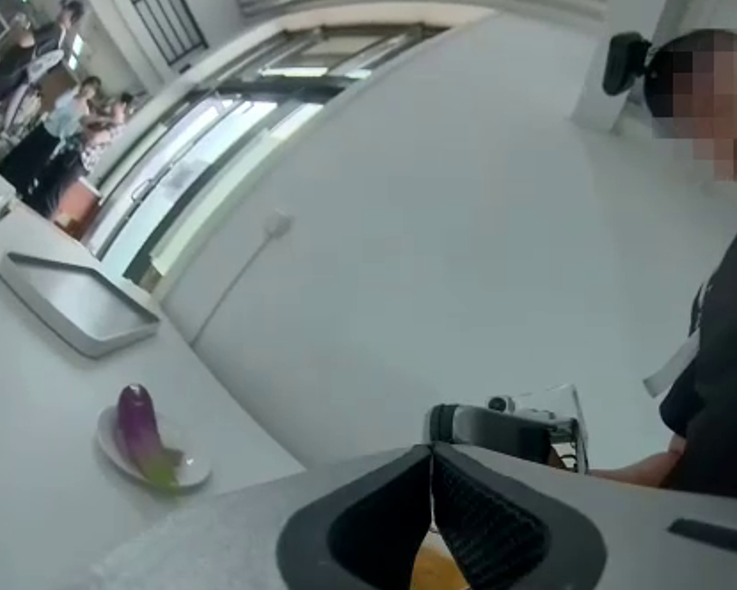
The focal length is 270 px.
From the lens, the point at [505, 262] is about 72.8 centimetres away.
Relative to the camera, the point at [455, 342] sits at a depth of 67.5 centimetres.
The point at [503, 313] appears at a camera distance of 67.1 centimetres.
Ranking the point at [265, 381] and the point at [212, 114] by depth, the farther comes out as the point at [212, 114].
